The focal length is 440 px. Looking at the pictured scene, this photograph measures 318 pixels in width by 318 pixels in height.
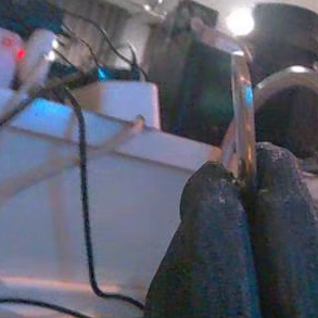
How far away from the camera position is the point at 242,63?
0.363 feet

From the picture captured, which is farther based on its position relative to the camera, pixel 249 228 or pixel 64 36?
pixel 64 36

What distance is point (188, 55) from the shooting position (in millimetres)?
637

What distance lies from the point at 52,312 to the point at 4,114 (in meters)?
0.224

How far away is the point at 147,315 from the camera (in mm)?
65

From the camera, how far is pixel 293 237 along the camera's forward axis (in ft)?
0.221

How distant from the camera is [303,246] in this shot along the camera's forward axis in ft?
0.214

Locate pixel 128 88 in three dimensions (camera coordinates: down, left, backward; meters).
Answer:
(-0.074, 0.032, -0.474)

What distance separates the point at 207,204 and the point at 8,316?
1.510 feet

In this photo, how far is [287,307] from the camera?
0.059 metres

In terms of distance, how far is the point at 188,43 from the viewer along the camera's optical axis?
25.39 inches

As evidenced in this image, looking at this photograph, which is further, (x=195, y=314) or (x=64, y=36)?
(x=64, y=36)

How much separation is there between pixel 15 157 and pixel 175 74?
0.955ft

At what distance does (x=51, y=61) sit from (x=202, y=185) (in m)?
0.420

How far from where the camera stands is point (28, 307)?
489mm

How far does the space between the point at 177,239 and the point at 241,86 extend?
0.047 meters

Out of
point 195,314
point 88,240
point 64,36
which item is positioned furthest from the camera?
point 64,36

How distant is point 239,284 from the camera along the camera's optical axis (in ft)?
0.202

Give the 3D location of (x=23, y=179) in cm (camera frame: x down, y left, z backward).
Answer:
(2.2, 13.7, -46.1)

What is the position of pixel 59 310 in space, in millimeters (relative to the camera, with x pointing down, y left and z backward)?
(167, 108, -495)

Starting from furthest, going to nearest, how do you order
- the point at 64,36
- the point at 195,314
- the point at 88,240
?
1. the point at 64,36
2. the point at 88,240
3. the point at 195,314

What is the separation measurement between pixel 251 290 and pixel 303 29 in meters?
0.720

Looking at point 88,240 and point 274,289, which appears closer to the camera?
point 274,289
